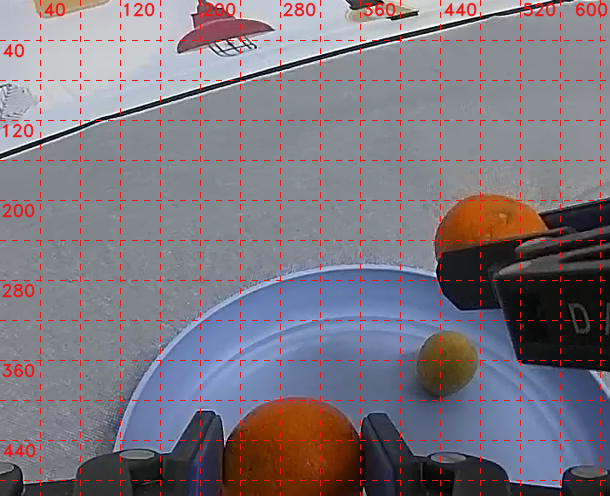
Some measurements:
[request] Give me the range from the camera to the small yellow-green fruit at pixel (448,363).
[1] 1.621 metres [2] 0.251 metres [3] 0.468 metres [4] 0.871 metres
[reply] 2
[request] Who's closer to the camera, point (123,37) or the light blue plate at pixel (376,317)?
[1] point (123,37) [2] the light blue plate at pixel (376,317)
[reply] 2
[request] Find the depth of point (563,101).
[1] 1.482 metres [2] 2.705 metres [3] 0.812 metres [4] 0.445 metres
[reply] 4
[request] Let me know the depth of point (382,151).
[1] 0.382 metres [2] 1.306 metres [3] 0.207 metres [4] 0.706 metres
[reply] 1
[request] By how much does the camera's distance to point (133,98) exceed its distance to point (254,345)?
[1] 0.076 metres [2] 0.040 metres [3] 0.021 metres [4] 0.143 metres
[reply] 4
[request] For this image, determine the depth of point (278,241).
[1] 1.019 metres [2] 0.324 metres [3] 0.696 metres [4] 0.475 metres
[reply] 2
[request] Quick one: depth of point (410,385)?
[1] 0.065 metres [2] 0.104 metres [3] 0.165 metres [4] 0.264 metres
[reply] 4
